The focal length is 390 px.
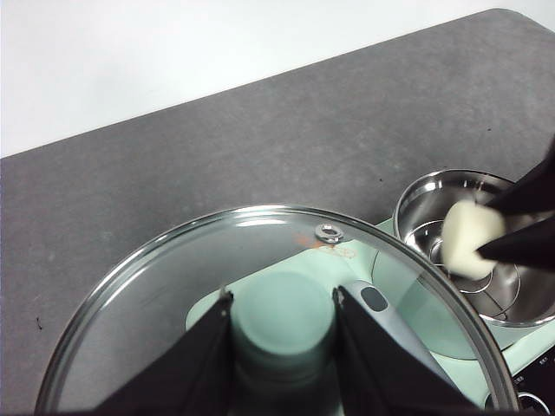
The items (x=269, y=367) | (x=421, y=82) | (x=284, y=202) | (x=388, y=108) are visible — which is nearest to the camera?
(x=269, y=367)

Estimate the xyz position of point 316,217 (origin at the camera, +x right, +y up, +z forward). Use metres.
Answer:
(0.015, -0.004, 0.179)

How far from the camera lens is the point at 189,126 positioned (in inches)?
24.32

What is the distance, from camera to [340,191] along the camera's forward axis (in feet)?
1.801

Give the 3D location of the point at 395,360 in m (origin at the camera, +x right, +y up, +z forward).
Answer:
(0.025, -0.034, 0.089)

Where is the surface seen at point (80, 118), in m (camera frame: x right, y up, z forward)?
(-0.298, 0.132, 0.579)

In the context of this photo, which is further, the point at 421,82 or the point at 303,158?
the point at 421,82

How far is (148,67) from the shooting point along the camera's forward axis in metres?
0.573

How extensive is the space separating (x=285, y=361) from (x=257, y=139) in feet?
1.775

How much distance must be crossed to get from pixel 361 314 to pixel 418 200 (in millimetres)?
292

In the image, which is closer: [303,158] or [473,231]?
[473,231]

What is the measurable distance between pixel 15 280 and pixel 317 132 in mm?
446

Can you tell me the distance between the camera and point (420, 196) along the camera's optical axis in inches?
14.89

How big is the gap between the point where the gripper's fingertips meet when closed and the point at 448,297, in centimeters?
6.7

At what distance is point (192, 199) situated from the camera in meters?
0.531

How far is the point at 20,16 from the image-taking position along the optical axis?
443 mm

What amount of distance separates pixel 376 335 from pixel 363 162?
50.4 centimetres

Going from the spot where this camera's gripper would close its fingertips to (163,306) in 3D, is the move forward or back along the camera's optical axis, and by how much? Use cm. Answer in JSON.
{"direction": "forward", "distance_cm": 3.4}

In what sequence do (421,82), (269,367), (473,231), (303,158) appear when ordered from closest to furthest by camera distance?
(269,367) < (473,231) < (303,158) < (421,82)

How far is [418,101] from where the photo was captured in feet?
2.209

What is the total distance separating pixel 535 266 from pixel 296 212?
0.476 feet

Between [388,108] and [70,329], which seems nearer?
[70,329]

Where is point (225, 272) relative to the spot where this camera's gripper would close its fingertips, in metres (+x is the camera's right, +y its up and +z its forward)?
(-0.026, -0.002, 0.042)

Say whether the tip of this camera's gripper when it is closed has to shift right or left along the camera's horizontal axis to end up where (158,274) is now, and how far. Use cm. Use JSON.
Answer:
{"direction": "left", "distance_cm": 5.3}

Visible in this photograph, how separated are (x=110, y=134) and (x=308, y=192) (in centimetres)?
31.5

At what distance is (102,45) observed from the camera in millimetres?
517

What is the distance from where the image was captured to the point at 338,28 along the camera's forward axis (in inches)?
27.76
